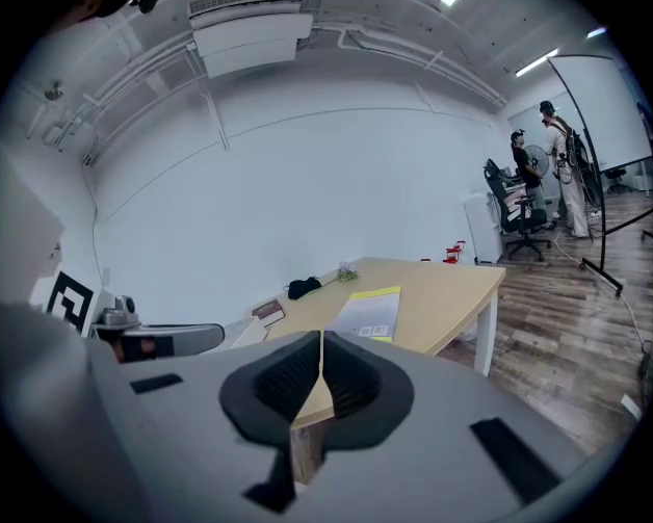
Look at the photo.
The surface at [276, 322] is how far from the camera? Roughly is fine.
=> 67cm
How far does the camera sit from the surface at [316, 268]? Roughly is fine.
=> 123cm
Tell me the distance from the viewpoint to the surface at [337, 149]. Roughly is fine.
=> 120cm
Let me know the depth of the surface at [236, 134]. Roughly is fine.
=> 100cm
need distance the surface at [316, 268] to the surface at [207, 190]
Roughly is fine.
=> 108cm
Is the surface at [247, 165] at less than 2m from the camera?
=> yes
